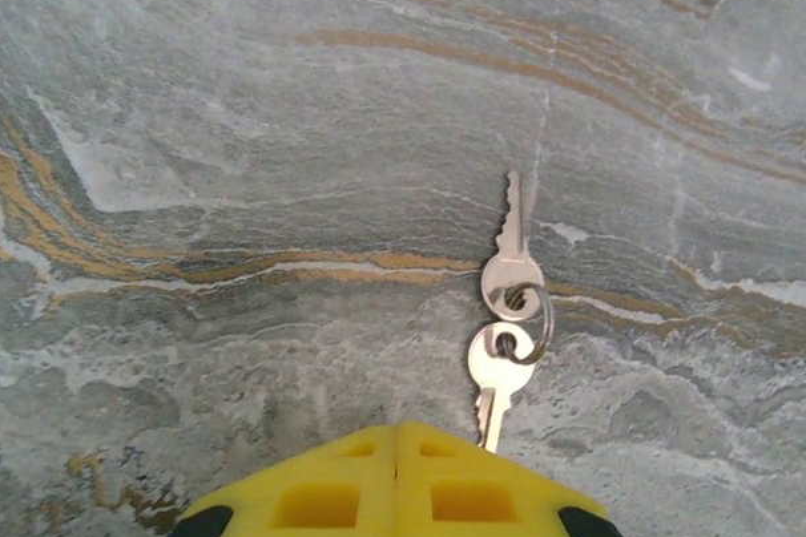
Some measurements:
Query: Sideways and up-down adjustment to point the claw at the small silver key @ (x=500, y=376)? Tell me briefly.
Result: Slide 0.021 m to the right and 0.007 m up.
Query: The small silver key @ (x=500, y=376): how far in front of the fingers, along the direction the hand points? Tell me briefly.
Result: Approximately 0.013 m.
